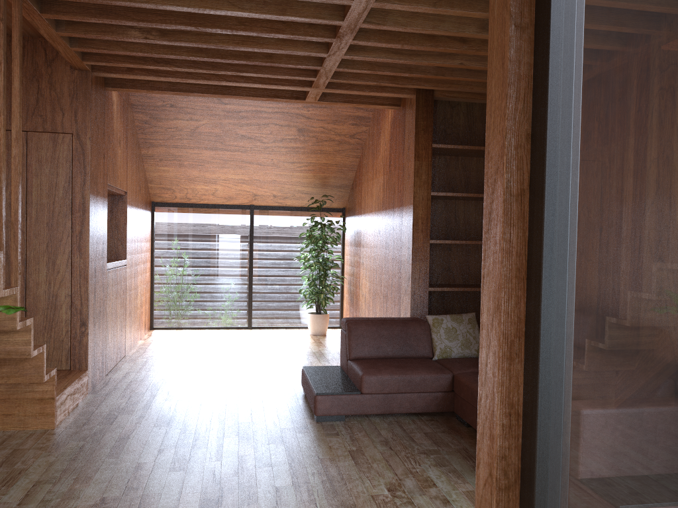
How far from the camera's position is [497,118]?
1219 millimetres

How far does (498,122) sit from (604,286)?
42 cm

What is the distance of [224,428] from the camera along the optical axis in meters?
3.52

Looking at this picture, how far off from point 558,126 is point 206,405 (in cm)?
341

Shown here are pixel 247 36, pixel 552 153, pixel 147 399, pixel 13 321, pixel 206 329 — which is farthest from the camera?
pixel 206 329

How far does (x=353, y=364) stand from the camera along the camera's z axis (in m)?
4.01

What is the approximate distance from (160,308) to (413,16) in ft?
17.0

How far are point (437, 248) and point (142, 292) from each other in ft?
11.1

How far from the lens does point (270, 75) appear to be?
13.5ft

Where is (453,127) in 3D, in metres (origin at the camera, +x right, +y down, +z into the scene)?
(0.91, -1.13, 5.08)

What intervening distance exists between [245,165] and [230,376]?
2.71 metres

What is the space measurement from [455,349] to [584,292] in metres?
3.24

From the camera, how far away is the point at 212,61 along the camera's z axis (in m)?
4.05

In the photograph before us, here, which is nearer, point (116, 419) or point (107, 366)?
point (116, 419)

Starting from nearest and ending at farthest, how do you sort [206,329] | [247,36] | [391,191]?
[247,36], [391,191], [206,329]

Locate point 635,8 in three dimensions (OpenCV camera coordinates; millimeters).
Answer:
(452, -392, 923)

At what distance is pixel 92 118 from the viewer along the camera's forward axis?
4.19 metres

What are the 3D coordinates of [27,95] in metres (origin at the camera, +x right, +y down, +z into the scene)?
(-2.22, -1.12, 4.06)

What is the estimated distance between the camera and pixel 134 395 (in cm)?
418

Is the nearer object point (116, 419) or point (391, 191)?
point (116, 419)

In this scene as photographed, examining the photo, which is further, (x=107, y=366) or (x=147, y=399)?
(x=107, y=366)

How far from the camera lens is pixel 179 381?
4616mm

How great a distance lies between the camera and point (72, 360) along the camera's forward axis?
4.17m
